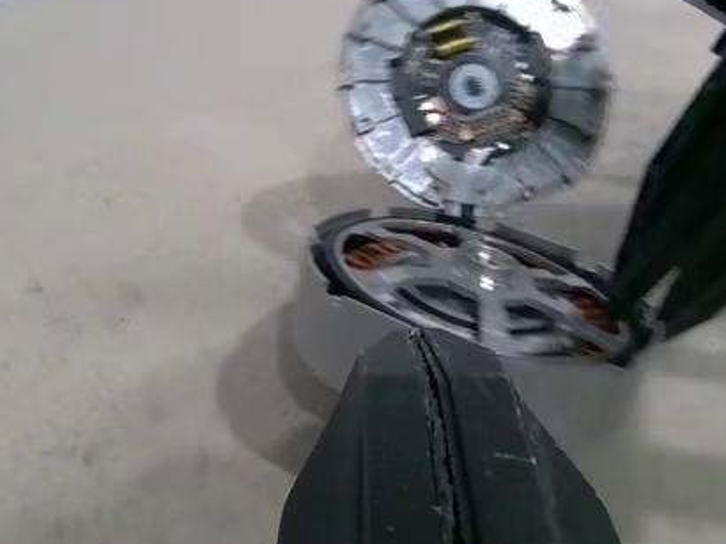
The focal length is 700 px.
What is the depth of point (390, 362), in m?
0.083
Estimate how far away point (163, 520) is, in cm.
17.0
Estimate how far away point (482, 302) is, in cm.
17.2
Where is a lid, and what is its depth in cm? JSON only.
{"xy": [473, 87], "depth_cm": 20.2}
